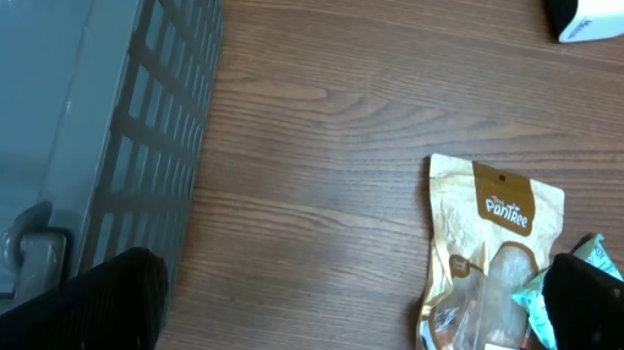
**Question:** How much more forward travel do the fingers need to be level with the grey basket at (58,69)?
**Answer:** 309 millimeters.

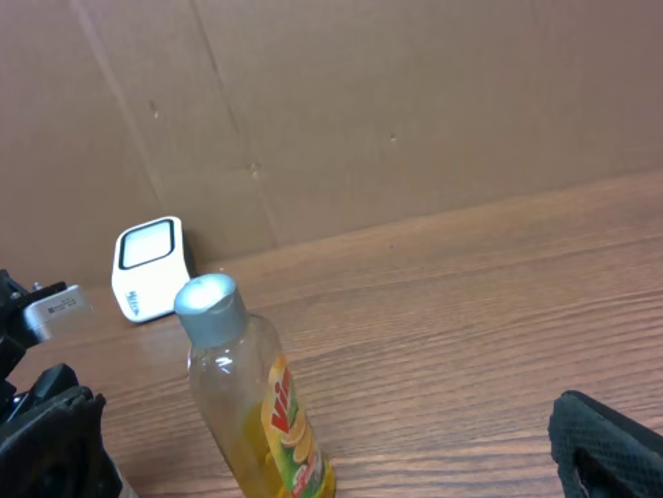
**Question:** How much more forward travel do the fingers need to be level with the bottle?
**Answer:** 96 millimeters.

